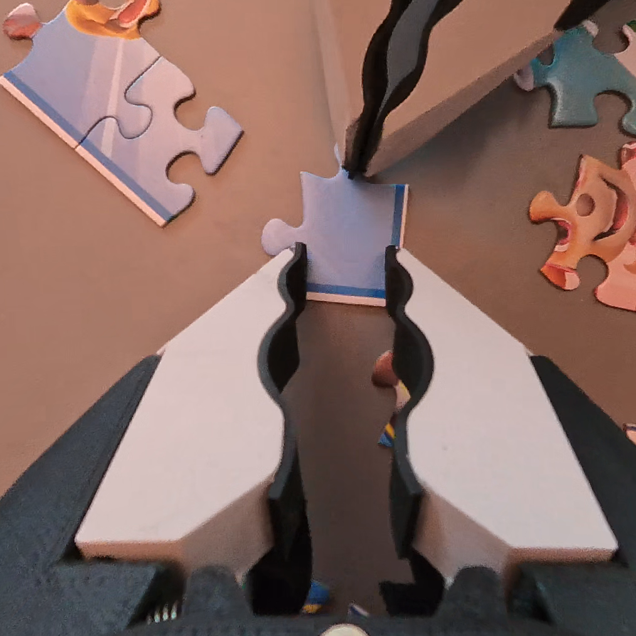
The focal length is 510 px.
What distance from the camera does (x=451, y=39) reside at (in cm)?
10.6

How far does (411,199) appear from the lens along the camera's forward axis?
0.15 meters

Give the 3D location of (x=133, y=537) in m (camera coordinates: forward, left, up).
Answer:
(0.066, 0.023, -0.028)

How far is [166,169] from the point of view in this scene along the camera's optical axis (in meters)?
0.16

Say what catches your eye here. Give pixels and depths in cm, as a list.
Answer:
- brown table (7, 325): 15.7 cm

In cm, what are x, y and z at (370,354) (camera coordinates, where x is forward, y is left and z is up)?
(15.4, -1.6, -1.1)

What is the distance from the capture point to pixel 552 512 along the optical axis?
0.07 meters

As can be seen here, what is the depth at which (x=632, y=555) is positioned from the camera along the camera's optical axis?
0.198ft

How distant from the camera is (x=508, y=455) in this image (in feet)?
0.24

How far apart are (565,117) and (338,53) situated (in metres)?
0.08

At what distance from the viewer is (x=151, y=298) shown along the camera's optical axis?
156 mm

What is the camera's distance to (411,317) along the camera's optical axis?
103 millimetres

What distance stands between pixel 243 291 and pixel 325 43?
6.4cm

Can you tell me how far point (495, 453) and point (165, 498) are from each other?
0.155 ft
